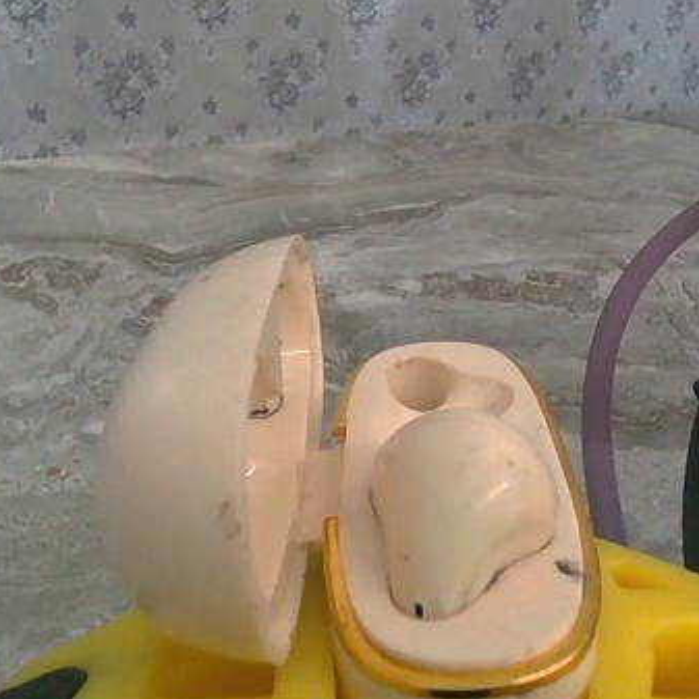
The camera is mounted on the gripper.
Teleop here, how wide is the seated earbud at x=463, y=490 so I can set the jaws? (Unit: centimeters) 1.4 cm
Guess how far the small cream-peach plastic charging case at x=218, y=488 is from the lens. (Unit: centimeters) 5.2 cm
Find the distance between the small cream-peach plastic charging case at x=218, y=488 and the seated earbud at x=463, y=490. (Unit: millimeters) 19 mm
